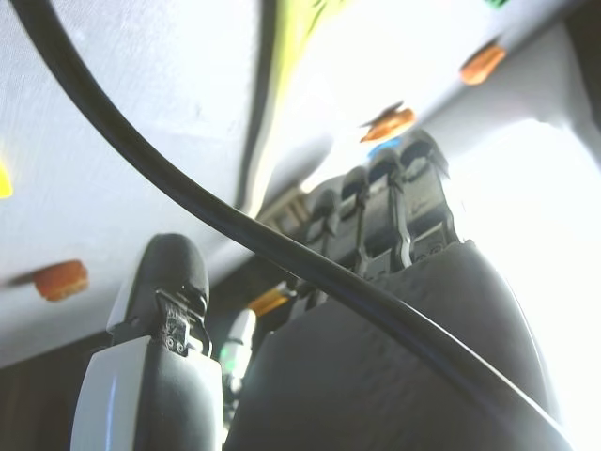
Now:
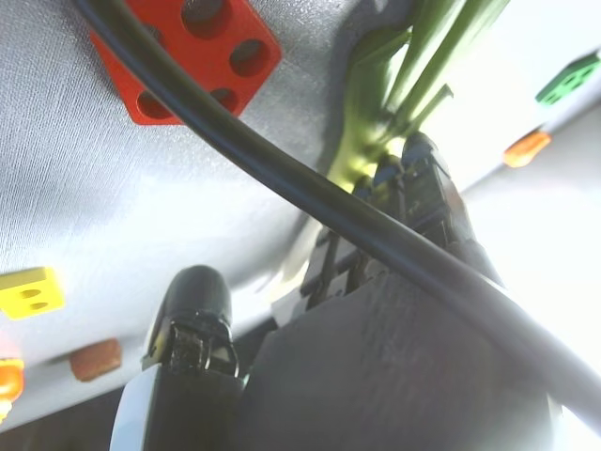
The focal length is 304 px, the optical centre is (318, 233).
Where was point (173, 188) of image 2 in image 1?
[103, 46]
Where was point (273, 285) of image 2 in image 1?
hidden
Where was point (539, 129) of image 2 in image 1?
[493, 43]
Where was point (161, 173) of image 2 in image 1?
[88, 22]
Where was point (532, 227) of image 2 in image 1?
[490, 150]
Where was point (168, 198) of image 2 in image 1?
[101, 61]
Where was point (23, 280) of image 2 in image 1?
out of view
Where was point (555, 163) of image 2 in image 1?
[512, 84]
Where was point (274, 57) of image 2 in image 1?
out of view
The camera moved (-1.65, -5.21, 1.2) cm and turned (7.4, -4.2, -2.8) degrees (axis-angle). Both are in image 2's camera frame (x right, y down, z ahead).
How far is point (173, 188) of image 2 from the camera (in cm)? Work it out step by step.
Match in image 1: (103, 46)
Lens distortion: small
Without the rotation = (103, 46) rotated by (-7.4, 4.2, 2.8) degrees = (155, 95)
Disparity in y = 95 - 188 = -93 px
Pixels from centre = 95 - 233 = -138 px
Depth = (focal length * move down - pixels from centre * move ahead) / disparity = (304 * (-5.21) - (-138) * 1.2) / (-93) = (-1583.84 - (-165.6)) / (-93) = -1418.24 / (-93) = 15.2 cm
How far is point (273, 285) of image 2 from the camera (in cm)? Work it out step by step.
Match in image 1: hidden, so can't triangulate
Depth ~ 44.9 cm
